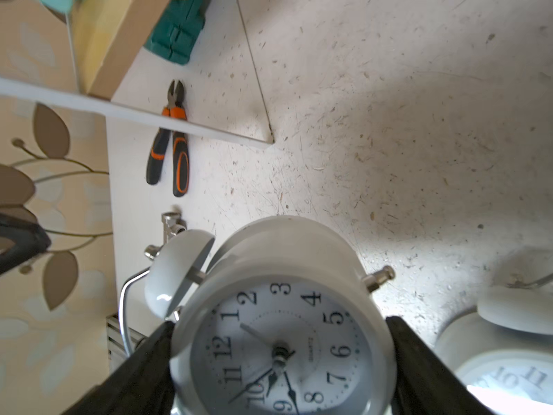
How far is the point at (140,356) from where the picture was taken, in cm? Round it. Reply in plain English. The distance from the camera to the point at (140,356) is 8 cm.
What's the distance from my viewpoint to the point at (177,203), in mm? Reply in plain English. Looking through the camera, the point at (177,203) is about 361 mm away.
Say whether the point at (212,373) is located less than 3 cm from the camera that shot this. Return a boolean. false
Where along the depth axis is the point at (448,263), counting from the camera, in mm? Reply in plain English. The camera is separated from the point at (448,263) by 167 mm.
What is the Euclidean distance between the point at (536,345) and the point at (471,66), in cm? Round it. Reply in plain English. Between the point at (536,345) and the point at (471,66), the distance is 16 cm.
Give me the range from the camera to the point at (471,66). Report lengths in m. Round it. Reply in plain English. Seen from the camera, the point at (471,66) lies at a depth of 0.15 m.
